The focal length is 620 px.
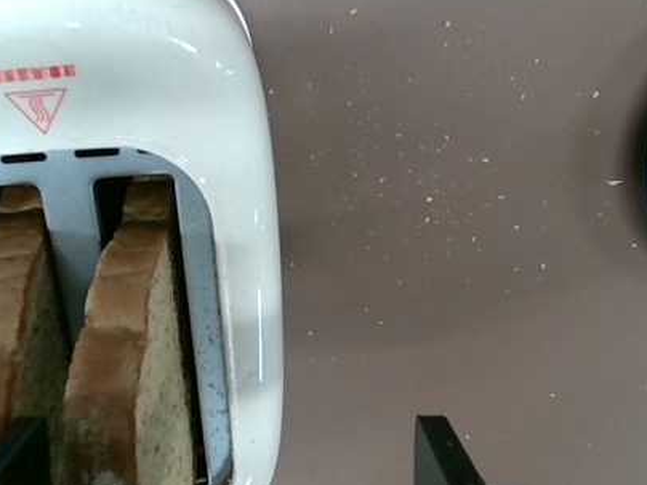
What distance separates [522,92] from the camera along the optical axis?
14.46 inches

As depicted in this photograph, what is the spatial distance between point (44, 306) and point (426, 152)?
0.822 ft

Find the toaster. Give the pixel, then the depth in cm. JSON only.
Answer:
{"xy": [58, 108], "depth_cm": 16.8}

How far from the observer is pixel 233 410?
0.224m

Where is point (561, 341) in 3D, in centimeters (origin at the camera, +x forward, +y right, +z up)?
(45.0, 16.4, -6.8)

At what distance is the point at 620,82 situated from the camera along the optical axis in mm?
376

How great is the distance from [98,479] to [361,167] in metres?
0.259

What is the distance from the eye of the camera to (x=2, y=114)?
0.166 metres

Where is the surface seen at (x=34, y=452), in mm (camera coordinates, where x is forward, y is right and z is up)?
(141, -67, -48)

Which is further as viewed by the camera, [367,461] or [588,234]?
[367,461]

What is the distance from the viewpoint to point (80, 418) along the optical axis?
0.143 meters

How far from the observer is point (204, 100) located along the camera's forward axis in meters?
0.174

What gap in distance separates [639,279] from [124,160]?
378 mm

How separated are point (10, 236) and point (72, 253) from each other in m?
0.020

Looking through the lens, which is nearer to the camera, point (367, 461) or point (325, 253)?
point (325, 253)

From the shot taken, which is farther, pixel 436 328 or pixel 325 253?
pixel 436 328

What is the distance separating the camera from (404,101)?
357 mm

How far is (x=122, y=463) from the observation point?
0.143m
